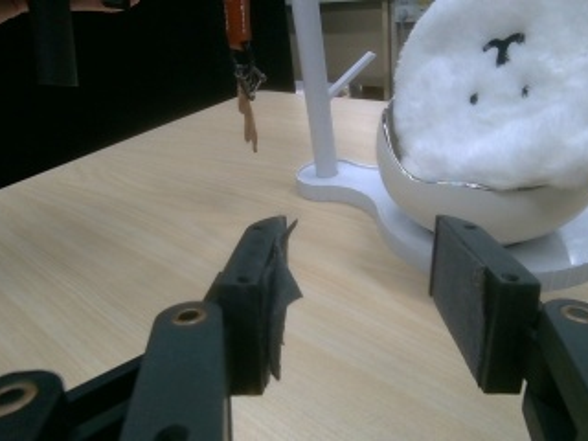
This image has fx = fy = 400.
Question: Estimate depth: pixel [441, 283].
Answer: 0.099 meters.

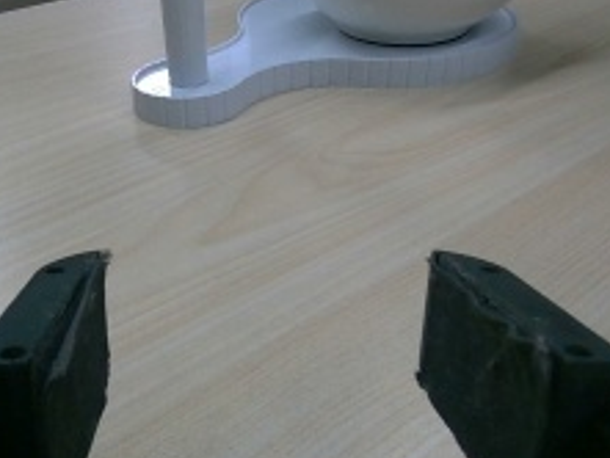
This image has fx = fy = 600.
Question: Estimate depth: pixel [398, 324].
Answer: 0.177 meters.

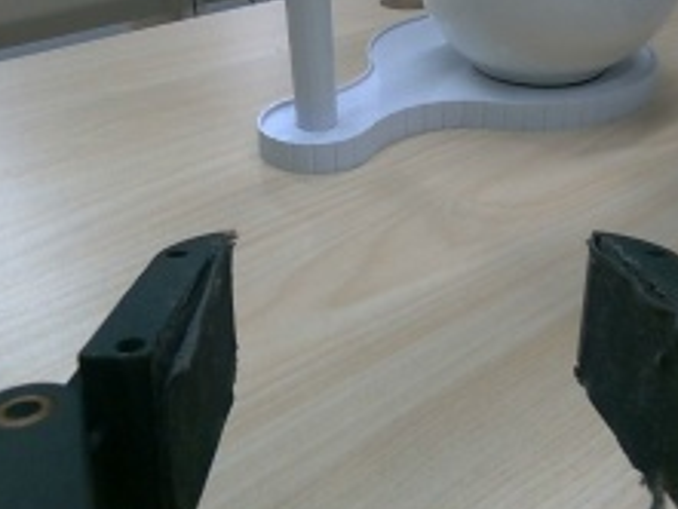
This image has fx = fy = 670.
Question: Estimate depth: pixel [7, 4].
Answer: 1.353 meters.

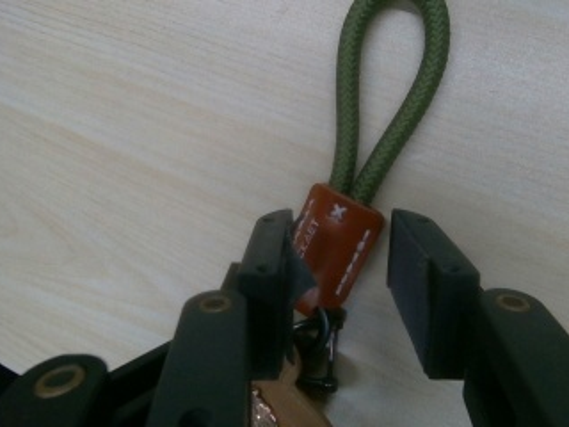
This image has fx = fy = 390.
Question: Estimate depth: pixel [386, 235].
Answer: 0.109 meters.

